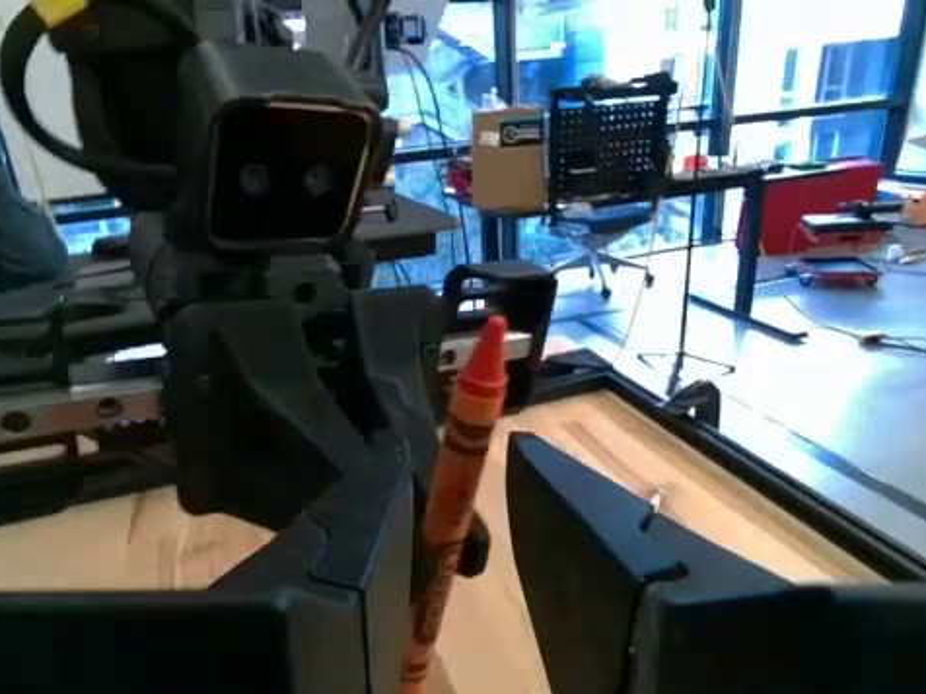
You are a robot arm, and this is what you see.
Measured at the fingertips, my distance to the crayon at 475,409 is 1.2cm.
